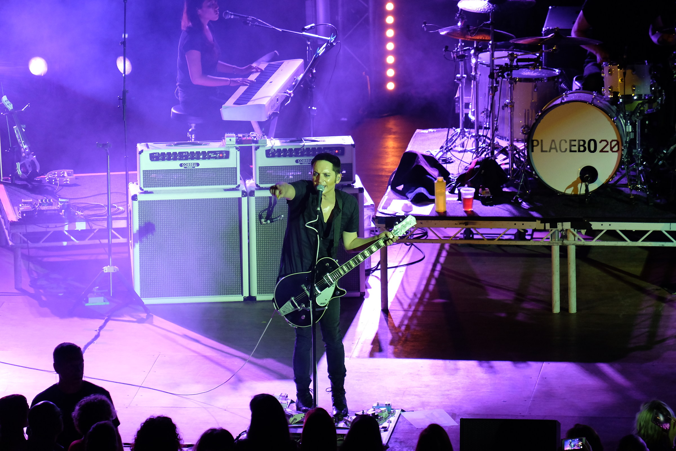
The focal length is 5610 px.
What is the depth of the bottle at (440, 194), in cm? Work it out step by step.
Endpoints: (440, 176), (440, 212)
Physical size ≈ 23.8 cm
Apparent size = 212 − 176 = 36 px
Distance from the camera = focal length × physical size / apparent size = 5610 × 23.8 / 36 = 3708.8 cm
